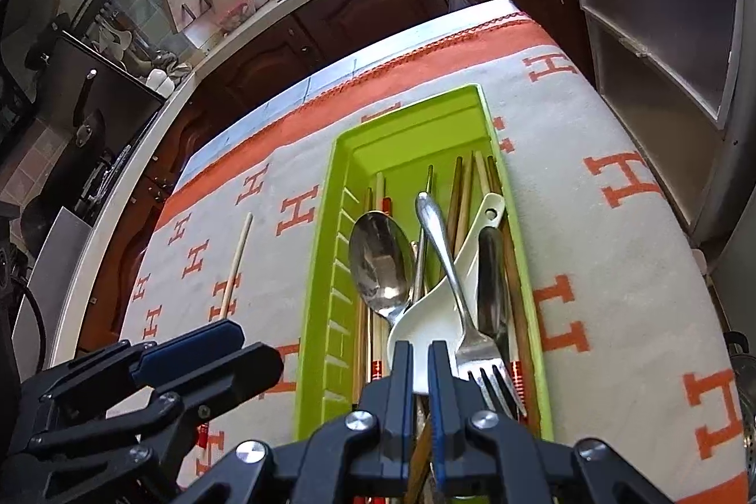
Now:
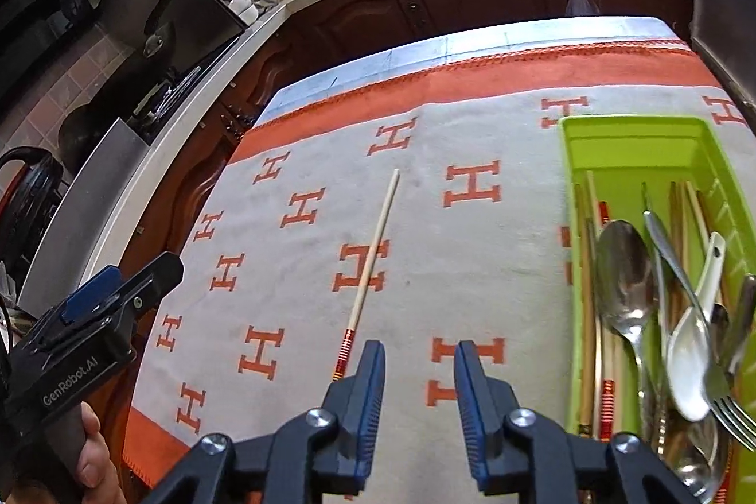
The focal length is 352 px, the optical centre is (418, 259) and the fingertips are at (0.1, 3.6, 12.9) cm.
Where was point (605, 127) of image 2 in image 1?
[385, 126]
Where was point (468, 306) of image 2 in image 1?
[286, 314]
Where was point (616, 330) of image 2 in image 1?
[379, 313]
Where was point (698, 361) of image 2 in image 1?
[461, 331]
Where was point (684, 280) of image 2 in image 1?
[444, 251]
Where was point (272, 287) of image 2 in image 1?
[176, 327]
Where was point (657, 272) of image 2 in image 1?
[419, 249]
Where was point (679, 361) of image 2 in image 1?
[433, 333]
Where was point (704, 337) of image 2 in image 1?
[459, 304]
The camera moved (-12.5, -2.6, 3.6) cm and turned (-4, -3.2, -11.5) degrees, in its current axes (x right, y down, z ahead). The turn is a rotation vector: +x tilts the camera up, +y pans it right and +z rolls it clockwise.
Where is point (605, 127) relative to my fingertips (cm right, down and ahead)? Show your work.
Match in image 1: (385, 126)
Lens distortion: too large to triangulate
Depth ~ 20.9 cm
Right of the camera ~ 13.1 cm
Down from the camera ~ -9.2 cm
From the fingertips = (right, down, depth) - fingertips = (13.1, -9.2, 20.9) - (0.1, 3.6, 12.9) = (13.0, -12.8, 8.0) cm
Between the fingers? no
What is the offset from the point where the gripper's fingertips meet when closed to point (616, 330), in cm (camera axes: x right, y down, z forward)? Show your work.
Match in image 1: (379, 313)
Lens distortion: too large to triangulate
Depth ~ 17.2 cm
Right of the camera ~ 11.1 cm
Down from the camera ~ 4.0 cm
From the fingertips = (right, down, depth) - fingertips = (11.1, 4.0, 17.2) - (0.1, 3.6, 12.9) = (11.0, 0.4, 4.3) cm
Between the fingers? no
